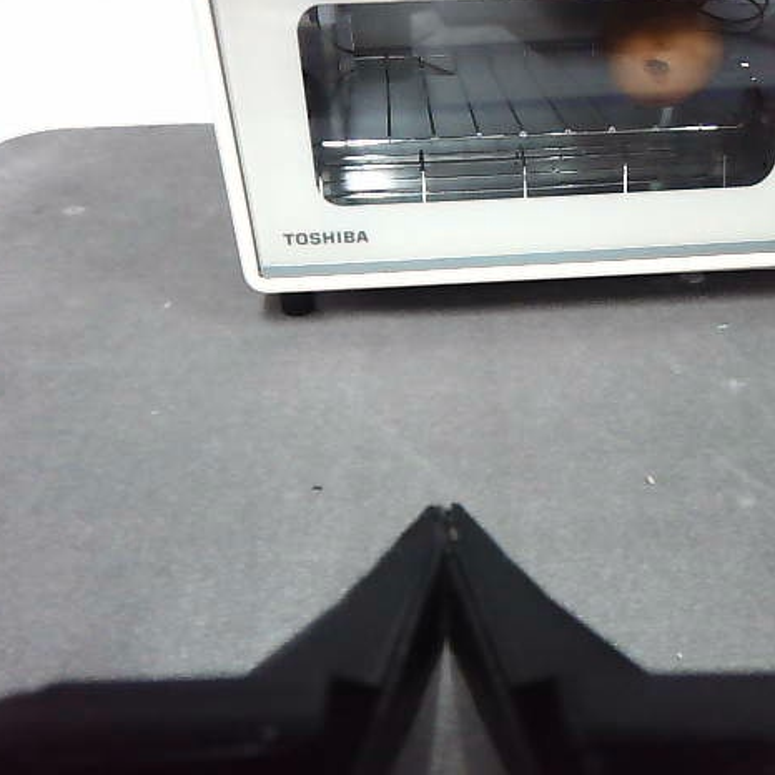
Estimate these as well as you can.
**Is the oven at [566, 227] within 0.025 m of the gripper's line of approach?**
No.

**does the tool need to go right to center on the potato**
Yes.

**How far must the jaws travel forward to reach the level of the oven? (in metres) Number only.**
0.273

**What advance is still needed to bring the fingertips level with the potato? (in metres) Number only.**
0.258

